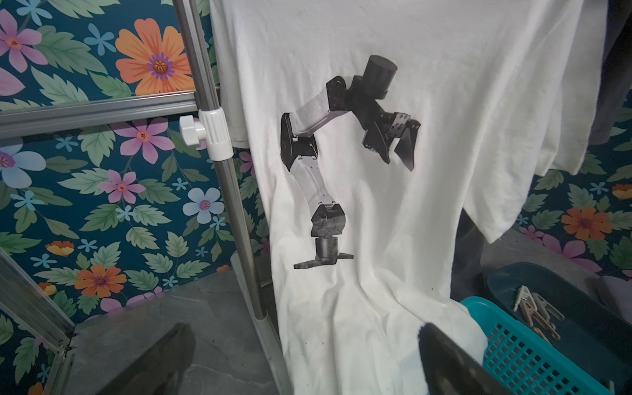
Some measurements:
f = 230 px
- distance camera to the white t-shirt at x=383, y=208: 417 millimetres
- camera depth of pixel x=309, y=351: 327 millimetres
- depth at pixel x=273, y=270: 368 millimetres
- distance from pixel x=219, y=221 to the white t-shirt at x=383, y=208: 389 millimetres
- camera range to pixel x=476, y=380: 64 millimetres
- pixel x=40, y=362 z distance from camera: 416 millimetres
